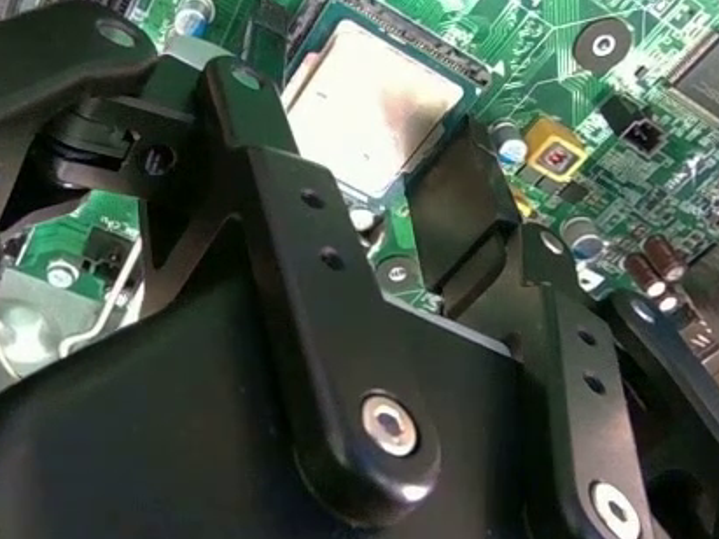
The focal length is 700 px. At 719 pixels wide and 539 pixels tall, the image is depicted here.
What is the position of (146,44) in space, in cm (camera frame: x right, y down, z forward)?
(-3.3, -3.5, 10.4)

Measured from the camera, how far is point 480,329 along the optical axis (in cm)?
11.8

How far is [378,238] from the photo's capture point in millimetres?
174

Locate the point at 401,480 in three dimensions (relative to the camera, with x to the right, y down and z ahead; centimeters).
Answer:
(0.4, 1.9, 6.5)

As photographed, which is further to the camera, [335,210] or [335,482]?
[335,210]

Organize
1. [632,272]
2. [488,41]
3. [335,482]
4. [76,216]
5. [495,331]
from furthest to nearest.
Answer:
[632,272]
[76,216]
[488,41]
[495,331]
[335,482]

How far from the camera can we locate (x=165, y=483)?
0.195ft

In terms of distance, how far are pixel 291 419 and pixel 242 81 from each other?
61mm

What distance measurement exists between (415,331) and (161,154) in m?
0.049

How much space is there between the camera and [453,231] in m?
0.142

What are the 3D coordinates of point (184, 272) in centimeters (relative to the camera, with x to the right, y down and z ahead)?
(-2.6, 0.0, 10.1)

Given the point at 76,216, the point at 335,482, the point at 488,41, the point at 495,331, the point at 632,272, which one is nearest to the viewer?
the point at 335,482

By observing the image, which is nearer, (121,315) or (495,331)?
(495,331)

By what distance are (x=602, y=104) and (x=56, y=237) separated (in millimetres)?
134

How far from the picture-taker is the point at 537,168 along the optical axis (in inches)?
6.21

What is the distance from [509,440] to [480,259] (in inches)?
1.99

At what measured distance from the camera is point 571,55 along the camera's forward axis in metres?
0.147

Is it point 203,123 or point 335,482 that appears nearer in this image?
point 335,482

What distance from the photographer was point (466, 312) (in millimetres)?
126

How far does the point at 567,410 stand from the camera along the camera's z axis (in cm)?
8.7

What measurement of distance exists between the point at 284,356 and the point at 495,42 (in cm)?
9.7

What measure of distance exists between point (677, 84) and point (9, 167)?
0.135 meters

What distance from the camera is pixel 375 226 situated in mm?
173
